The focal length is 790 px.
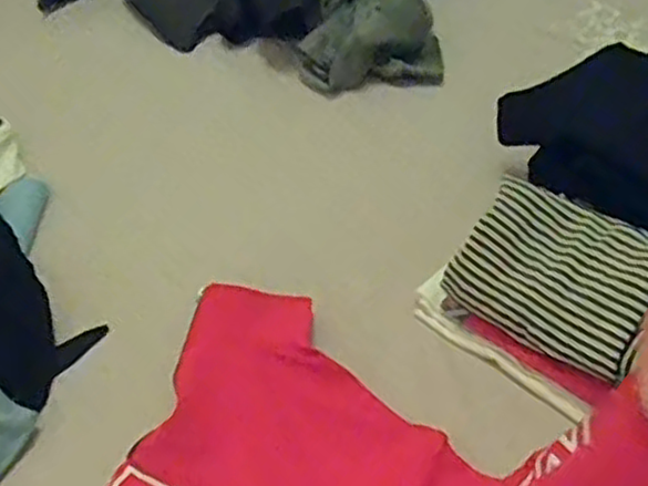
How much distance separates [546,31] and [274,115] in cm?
40.4

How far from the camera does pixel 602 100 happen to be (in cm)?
73.1

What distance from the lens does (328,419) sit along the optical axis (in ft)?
2.191

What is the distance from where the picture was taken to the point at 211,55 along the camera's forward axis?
1.033m

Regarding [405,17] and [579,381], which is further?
[405,17]

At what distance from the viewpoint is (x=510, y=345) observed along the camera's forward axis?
693mm

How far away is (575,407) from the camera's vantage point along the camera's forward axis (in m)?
0.659

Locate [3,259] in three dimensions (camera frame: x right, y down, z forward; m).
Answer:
(-0.304, 0.016, 0.762)

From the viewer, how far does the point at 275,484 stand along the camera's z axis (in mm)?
637

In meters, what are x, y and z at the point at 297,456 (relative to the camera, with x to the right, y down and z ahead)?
(-0.021, 0.174, 0.650)

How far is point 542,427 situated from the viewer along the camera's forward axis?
0.670 metres

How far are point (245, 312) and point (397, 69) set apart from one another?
385mm

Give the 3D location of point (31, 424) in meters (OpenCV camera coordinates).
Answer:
(-0.249, 0.155, 0.686)

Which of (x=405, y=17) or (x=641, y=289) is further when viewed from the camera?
(x=405, y=17)

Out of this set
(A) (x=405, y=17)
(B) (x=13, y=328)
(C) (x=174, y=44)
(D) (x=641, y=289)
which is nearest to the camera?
(D) (x=641, y=289)

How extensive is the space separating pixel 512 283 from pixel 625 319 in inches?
4.09

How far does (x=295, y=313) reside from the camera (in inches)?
28.27

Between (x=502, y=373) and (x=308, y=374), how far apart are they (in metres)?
0.173

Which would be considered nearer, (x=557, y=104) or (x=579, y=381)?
(x=579, y=381)

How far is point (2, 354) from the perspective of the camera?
702 millimetres

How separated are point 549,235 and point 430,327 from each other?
143 mm

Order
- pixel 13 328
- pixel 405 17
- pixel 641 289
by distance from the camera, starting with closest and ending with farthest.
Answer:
pixel 641 289, pixel 13 328, pixel 405 17

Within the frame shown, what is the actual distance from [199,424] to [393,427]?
162 mm
